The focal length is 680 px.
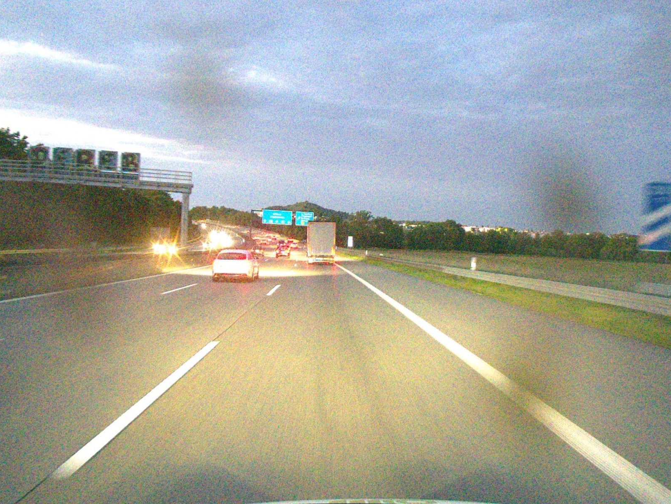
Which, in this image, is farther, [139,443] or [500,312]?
[500,312]

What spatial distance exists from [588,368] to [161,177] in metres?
52.2

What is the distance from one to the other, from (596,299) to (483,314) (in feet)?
8.79

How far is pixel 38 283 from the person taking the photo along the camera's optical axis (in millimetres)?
22827

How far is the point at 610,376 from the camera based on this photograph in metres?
8.37

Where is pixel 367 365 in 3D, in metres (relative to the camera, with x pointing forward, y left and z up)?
(9.01, -0.42, -1.43)

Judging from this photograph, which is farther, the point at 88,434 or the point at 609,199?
the point at 609,199

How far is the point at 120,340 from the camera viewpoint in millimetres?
11157

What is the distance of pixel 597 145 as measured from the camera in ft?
51.4

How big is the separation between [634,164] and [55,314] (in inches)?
508

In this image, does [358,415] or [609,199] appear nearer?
[358,415]

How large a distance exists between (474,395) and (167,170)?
5301 cm

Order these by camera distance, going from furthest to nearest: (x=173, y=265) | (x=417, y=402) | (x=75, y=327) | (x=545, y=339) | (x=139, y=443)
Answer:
(x=173, y=265)
(x=75, y=327)
(x=545, y=339)
(x=417, y=402)
(x=139, y=443)

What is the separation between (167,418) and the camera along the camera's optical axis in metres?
6.18

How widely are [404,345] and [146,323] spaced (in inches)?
218

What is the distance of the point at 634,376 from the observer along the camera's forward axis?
8266mm

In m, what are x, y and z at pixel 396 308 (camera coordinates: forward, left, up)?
(17.58, -1.60, -1.40)

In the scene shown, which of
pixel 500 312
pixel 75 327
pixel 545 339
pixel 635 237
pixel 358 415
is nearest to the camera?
pixel 358 415

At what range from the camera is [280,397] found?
279 inches

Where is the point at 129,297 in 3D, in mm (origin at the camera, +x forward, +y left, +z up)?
(20741, 6259, -1306)

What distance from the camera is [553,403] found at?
6783 millimetres

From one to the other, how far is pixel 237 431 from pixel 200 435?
1.02ft

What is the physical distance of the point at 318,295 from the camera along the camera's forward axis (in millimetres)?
22599
